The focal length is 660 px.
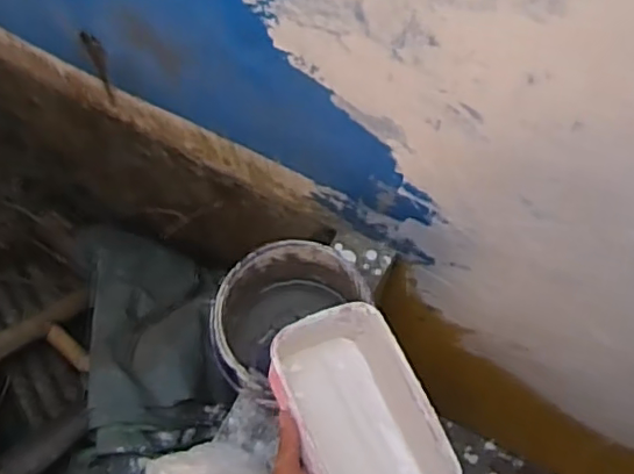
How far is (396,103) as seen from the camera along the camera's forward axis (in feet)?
2.284

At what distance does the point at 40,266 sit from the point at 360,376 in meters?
1.202

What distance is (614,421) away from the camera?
104.4 centimetres

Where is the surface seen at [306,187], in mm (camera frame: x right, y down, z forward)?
(-15, -72, 973)

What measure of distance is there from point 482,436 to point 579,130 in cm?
114.8

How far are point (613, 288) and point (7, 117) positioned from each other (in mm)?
1185

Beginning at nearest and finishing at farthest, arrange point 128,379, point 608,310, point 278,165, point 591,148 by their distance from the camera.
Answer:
point 591,148, point 608,310, point 278,165, point 128,379

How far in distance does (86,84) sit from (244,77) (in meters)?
0.416

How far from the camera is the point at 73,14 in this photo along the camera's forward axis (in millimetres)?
914

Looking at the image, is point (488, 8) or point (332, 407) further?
point (332, 407)

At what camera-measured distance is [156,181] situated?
1.232 meters

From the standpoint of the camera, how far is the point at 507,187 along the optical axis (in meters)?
0.723

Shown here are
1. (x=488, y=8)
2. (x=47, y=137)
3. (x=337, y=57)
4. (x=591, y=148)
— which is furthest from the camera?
(x=47, y=137)

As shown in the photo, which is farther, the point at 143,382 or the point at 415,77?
the point at 143,382

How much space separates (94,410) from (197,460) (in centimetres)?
34.3

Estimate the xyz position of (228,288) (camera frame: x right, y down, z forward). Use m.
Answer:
(-0.105, 0.062, 0.790)

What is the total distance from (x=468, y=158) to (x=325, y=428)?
0.323m

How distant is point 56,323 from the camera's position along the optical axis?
1.384m

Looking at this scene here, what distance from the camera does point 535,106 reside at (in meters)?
0.598

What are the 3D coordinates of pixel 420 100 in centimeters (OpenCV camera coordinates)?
(10.6, -13.9, 67.4)

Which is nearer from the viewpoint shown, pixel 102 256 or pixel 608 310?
pixel 608 310

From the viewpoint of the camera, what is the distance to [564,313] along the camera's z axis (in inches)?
34.67

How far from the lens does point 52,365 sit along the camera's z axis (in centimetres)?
137.4
